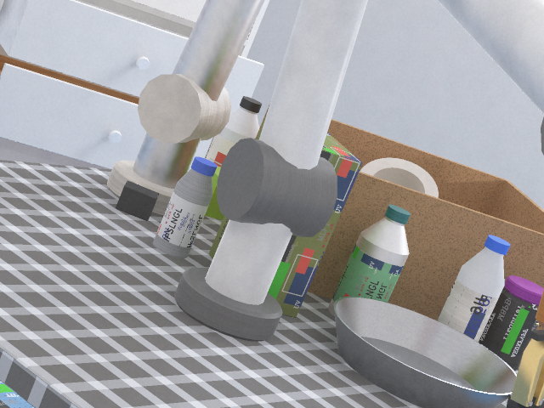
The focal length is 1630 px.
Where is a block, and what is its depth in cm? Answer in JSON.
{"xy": [137, 201], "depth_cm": 210.4}
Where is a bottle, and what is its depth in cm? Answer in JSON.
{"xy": [476, 290], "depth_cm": 202.7}
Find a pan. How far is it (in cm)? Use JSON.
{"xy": [421, 353], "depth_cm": 202.1}
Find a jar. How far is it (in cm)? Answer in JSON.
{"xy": [512, 320], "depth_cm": 208.4}
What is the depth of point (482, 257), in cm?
203.4
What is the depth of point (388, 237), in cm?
201.4
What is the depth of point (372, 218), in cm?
208.6
